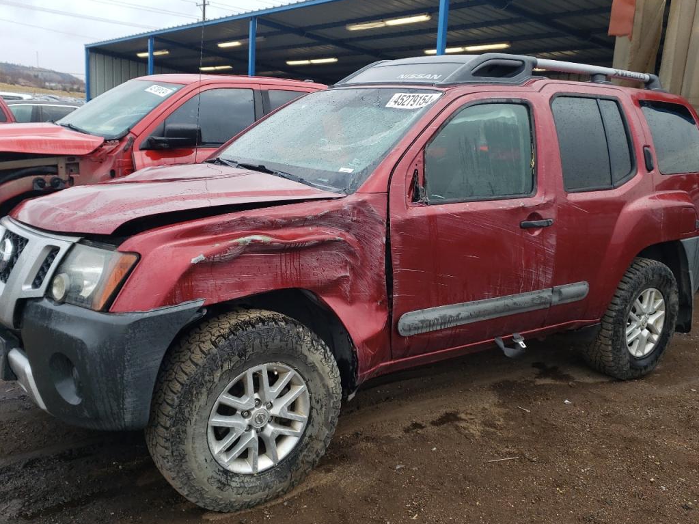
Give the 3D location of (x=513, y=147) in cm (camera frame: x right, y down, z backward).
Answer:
(89, -63, -328)

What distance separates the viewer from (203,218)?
7.67 feet

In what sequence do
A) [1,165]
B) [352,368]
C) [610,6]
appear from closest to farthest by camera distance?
[352,368], [1,165], [610,6]

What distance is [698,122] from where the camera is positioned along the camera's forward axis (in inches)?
176

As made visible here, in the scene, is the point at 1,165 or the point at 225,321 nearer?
the point at 225,321

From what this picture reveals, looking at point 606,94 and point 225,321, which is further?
point 606,94

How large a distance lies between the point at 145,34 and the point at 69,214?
1841 cm

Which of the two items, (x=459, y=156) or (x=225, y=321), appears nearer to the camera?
(x=225, y=321)

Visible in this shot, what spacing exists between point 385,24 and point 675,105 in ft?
40.8

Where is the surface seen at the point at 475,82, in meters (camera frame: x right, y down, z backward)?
(0.69, -0.98, -3.28)

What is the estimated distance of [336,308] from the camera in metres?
2.63

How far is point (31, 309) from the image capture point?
89.7 inches

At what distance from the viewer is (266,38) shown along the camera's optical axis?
18943mm

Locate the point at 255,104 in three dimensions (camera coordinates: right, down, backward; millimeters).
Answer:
(-918, -1541, -5898)

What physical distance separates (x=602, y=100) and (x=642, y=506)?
7.95ft

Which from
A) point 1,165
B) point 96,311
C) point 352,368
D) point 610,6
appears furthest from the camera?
point 610,6

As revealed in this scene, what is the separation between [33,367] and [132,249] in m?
0.63

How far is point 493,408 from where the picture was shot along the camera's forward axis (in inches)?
141

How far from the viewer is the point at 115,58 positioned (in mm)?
23198

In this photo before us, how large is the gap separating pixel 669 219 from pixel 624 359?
0.98m

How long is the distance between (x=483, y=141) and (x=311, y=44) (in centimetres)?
1748

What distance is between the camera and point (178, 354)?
2289 millimetres

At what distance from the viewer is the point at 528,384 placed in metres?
3.96
